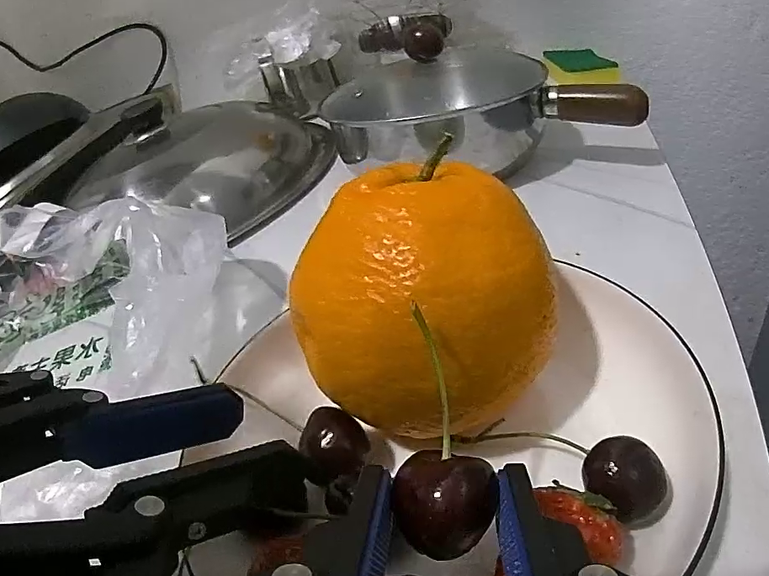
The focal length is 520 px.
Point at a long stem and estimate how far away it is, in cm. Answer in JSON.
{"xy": [418, 319], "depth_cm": 13.6}
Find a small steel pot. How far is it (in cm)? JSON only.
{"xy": [456, 87], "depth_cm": 35.0}
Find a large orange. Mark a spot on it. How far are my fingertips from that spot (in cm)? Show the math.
Where the fingertips would meet: at (445, 488), depth ≈ 12.9 cm
Large orange: at (451, 242), depth ≈ 14.1 cm
Ahead = object depth − fingertip depth = 14.1 − 12.9 = 1.2 cm
Right of the fingertips ≈ 0.2 cm
Down from the fingertips ≈ -6.5 cm
Straight-line distance = √(ahead² + right² + down²) = √(1.2² + 0.2² + (-6.5)²) = 6.6 cm
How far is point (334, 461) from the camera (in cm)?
16.5
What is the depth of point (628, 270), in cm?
26.0
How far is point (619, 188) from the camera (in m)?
0.32
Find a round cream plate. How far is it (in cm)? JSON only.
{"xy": [619, 372], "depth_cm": 19.3}
